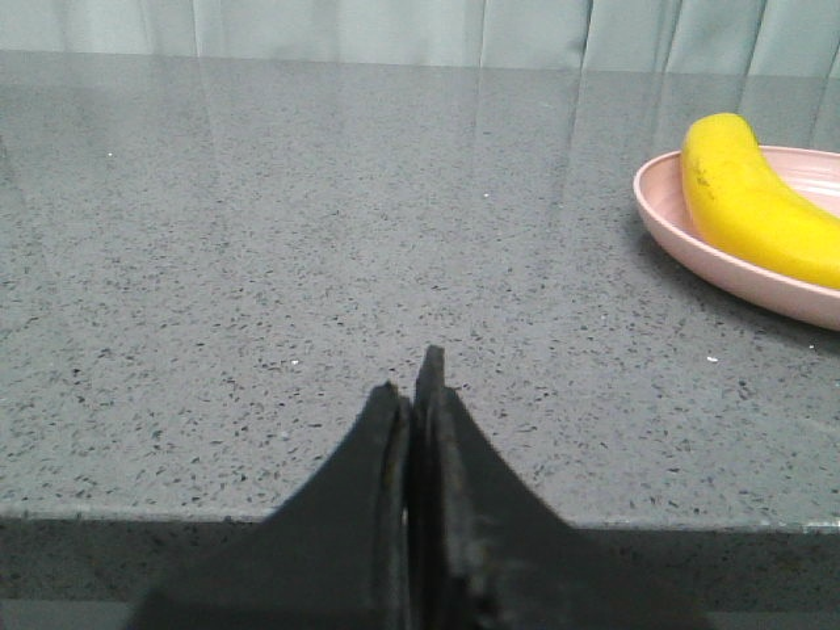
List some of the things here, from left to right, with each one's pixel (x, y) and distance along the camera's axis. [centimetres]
- pink plate: [658, 189], 35.1 cm
- yellow banana: [735, 200], 29.2 cm

